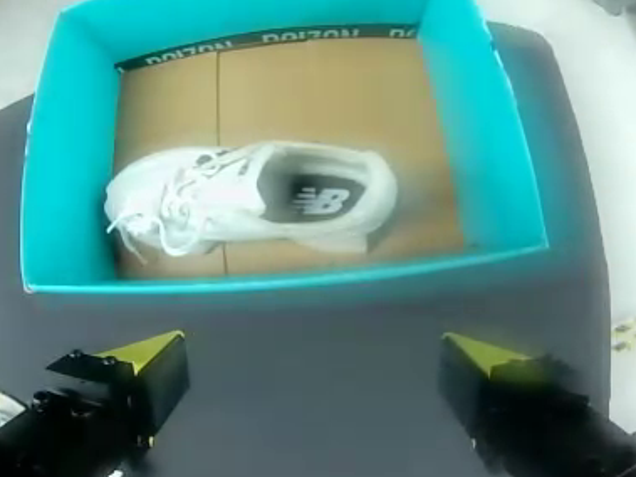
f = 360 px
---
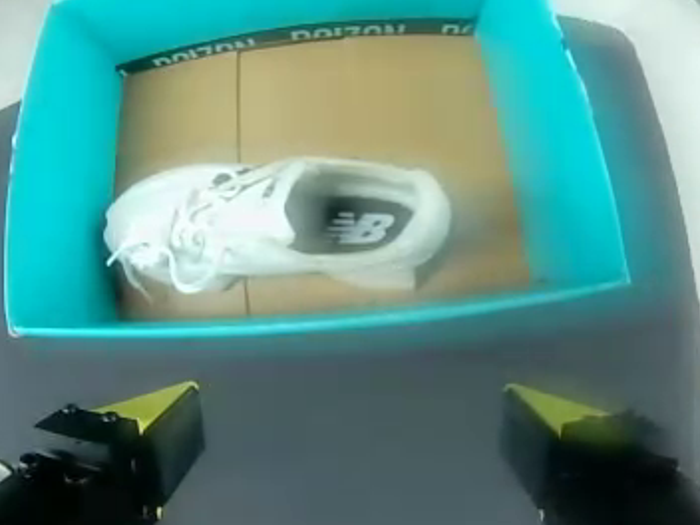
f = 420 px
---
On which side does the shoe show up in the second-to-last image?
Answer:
left
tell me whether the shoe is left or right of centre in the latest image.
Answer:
left
